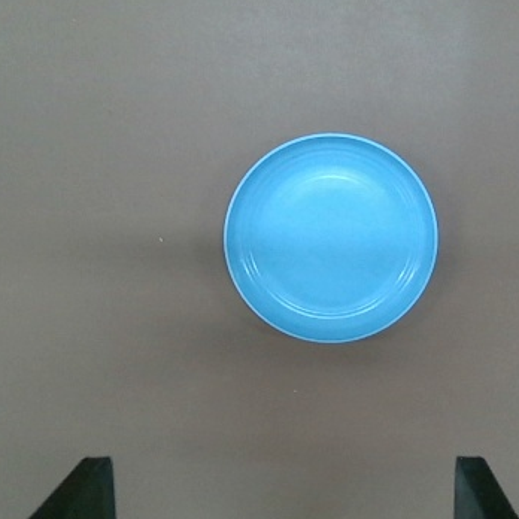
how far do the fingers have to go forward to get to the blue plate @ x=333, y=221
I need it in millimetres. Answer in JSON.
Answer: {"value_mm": 393}
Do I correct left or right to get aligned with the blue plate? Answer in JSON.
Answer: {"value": "right"}
